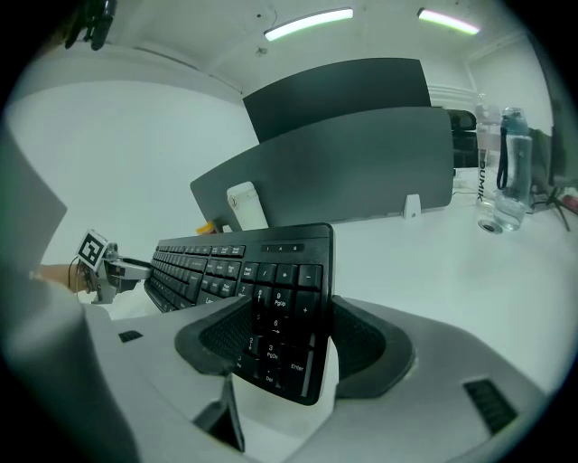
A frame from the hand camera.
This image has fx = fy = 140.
[request] From where the camera is, is point 408,252 the more distant one compared to point 186,149?
a) No
b) Yes
[reply] a
[request] Give me the range from the camera to point 312,191.
a) 13.6 inches
b) 6.2 inches
[reply] a
[request] Give me the range from the camera to point 409,242.
a) 3.4 inches
b) 5.4 inches
c) 2.1 inches
d) 8.7 inches
[reply] d
